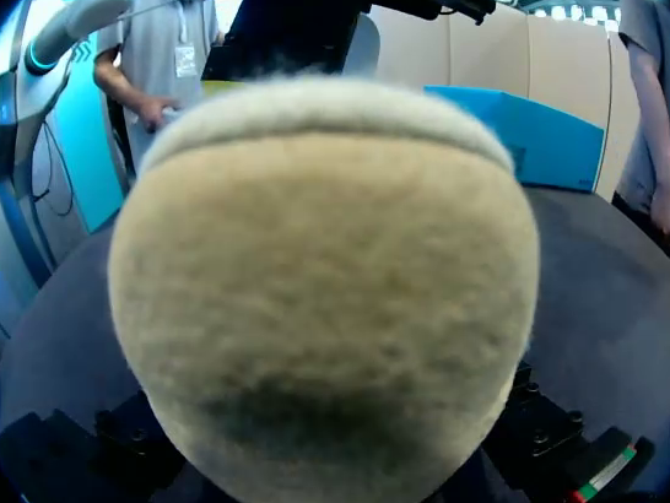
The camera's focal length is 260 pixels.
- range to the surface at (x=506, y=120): 276 millimeters
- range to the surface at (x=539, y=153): 298 millimeters
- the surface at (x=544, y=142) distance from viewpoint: 286 millimeters
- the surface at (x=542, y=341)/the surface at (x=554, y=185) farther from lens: The surface at (x=554, y=185)
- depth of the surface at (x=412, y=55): 1429 millimeters
